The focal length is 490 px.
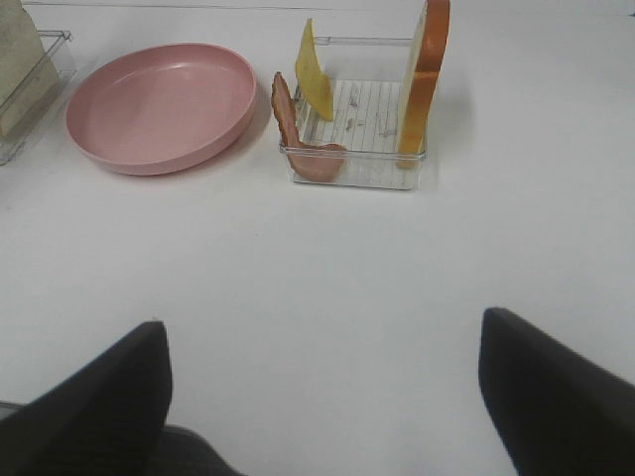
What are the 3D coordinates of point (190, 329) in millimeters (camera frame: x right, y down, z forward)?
(-101, 87, 393)

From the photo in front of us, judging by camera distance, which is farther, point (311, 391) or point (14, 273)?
point (14, 273)

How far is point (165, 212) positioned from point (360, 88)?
26.4 cm

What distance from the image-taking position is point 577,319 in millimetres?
378

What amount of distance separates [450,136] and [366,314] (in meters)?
0.227

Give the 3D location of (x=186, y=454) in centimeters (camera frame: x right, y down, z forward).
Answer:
(-8.8, 15.8, 33.5)

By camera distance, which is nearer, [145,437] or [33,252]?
[145,437]

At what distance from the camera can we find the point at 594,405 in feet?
0.251

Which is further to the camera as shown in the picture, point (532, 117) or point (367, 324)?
point (532, 117)

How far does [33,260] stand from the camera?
0.447m

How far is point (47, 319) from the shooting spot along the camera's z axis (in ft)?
1.338

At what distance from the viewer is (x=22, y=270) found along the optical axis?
0.440 m

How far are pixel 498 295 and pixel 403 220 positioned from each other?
0.339 feet

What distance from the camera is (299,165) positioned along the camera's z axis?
463 mm

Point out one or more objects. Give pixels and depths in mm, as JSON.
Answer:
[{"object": "plate", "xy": [164, 104], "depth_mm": 568}]

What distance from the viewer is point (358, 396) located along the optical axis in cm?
35.1

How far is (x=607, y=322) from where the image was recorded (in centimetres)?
37.5

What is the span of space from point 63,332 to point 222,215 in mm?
162
